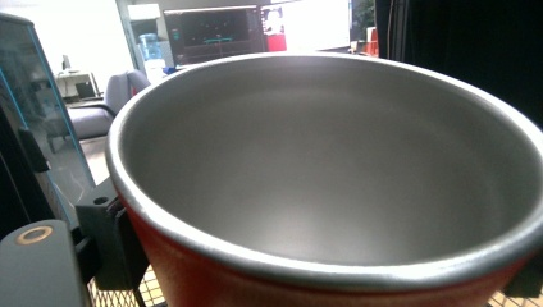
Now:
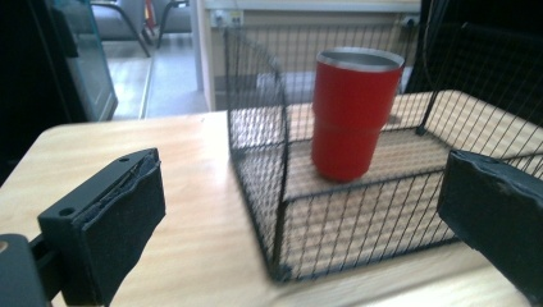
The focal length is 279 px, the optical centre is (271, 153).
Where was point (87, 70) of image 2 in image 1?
[65, 176]
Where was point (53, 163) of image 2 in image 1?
out of view
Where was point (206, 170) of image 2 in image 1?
out of view
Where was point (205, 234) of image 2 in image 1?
out of view
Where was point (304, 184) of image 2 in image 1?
out of view
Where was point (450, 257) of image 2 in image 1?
out of view
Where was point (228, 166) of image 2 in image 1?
out of view
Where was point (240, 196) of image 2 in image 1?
out of view
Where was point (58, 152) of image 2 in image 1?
out of view
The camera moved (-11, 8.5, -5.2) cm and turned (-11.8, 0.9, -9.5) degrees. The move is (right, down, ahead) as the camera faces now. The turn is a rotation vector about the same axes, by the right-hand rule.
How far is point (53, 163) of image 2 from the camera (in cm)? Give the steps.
Same point in image 1: out of view, so can't triangulate
Depth ≈ 35.2 cm
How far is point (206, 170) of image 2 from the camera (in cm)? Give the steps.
Same point in image 1: out of view, so can't triangulate
Depth ≈ 35.4 cm
